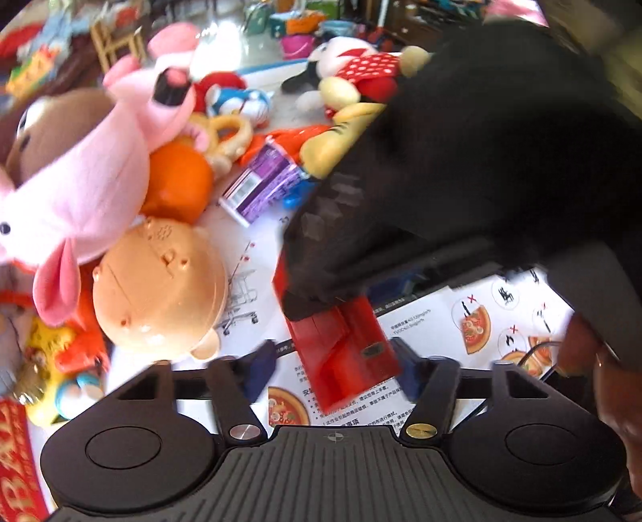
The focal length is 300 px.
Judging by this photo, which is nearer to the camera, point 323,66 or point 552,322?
point 552,322

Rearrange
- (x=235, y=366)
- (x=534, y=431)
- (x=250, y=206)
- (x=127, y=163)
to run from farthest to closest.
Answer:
(x=250, y=206) > (x=127, y=163) > (x=235, y=366) > (x=534, y=431)

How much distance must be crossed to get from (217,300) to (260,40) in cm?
256.5

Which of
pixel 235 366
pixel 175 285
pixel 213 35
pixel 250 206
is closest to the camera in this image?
pixel 235 366

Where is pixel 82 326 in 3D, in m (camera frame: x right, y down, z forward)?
(-0.177, 0.037, 0.152)

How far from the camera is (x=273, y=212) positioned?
0.248m

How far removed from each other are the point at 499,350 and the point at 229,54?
93.30 inches

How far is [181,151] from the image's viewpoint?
0.634 feet

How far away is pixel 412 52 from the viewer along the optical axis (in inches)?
9.56

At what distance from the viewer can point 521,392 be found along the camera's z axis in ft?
0.240

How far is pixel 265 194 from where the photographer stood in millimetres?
216

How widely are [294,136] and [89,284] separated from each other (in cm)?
22.7

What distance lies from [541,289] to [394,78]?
26.3cm

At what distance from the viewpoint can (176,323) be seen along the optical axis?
5.94 inches

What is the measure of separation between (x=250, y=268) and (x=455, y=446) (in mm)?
195

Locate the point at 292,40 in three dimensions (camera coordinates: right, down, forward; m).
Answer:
(-0.243, -1.345, 1.330)

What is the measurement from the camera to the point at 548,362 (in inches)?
8.06

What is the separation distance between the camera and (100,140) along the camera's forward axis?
4.10 inches

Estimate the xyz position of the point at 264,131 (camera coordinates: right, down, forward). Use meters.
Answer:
(-0.080, -0.163, 0.310)

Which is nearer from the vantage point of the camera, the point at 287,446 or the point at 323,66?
the point at 287,446

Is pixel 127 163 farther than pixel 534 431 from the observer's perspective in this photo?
Yes

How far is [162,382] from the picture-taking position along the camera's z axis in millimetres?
76

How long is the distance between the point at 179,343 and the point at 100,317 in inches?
2.32
